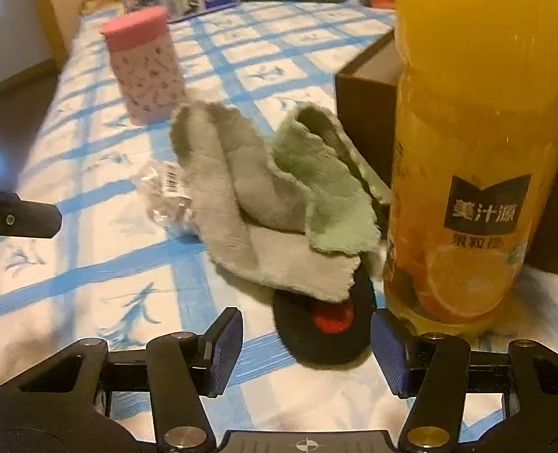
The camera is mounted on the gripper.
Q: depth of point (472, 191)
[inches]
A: 6.4
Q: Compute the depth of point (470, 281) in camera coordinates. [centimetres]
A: 19.9
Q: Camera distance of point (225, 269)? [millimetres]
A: 313
